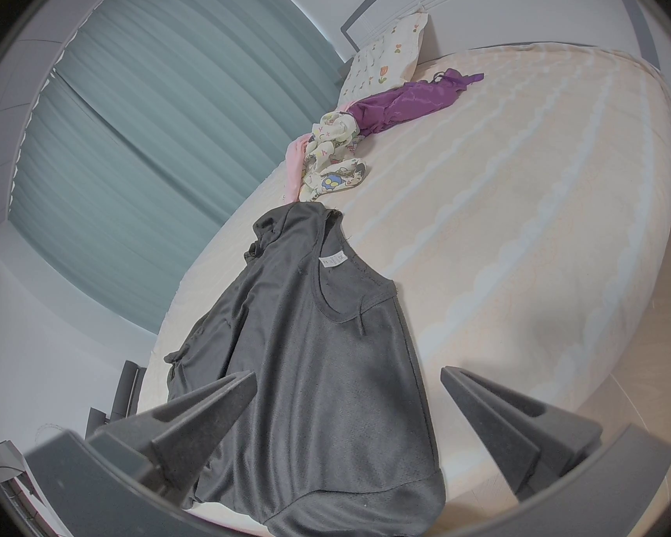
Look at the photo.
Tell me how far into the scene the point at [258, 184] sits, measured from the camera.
The depth is 1.512 m.
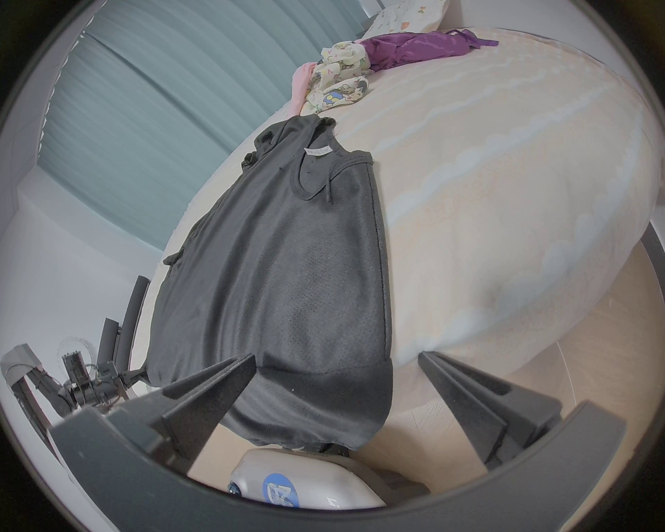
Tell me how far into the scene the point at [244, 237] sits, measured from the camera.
The depth is 0.192 m.
